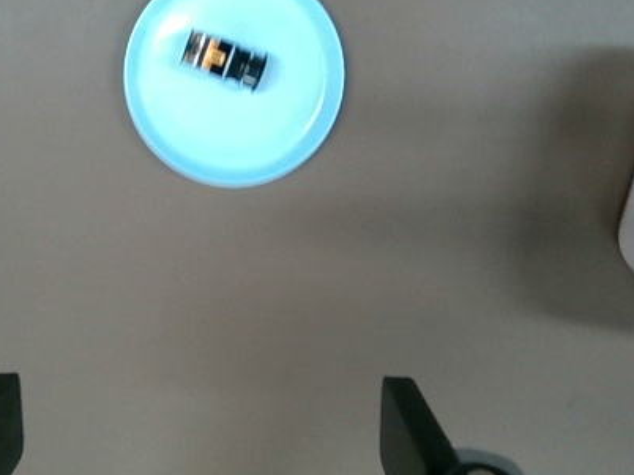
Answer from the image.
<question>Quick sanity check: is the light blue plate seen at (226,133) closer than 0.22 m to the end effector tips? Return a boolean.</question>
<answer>false</answer>
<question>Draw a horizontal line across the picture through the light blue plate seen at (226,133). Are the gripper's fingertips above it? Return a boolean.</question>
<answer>false</answer>
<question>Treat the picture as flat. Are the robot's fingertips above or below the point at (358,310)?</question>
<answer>below</answer>
